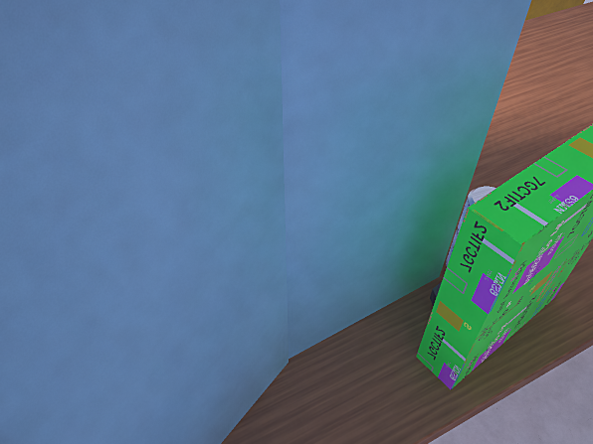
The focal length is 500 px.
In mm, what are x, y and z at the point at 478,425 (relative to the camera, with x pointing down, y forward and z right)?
(501, 1232, 446)

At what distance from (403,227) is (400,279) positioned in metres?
0.105

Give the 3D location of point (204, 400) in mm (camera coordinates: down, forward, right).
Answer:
(162, 455, -83)

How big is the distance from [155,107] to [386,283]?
43.2 centimetres

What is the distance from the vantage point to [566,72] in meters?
1.077

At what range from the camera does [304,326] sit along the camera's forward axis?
57.9 cm

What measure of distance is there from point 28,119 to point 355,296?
45.5 centimetres

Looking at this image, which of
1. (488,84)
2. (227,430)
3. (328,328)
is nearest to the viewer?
(488,84)

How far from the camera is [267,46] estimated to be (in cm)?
30.4

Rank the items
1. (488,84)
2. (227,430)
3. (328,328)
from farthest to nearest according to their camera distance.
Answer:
(328,328), (227,430), (488,84)

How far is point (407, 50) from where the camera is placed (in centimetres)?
38.4

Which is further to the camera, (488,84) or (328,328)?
(328,328)

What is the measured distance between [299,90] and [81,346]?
0.215 m

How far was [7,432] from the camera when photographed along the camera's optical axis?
0.267 meters

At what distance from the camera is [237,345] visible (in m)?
0.460

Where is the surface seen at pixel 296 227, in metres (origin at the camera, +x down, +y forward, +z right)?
(0.005, 0.452, 0.000)

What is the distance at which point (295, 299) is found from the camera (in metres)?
0.529

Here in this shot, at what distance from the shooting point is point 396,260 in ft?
1.958

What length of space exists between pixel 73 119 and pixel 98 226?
61mm

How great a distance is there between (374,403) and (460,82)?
0.357 metres

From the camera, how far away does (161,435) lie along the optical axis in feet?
1.364

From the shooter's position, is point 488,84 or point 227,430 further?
point 227,430
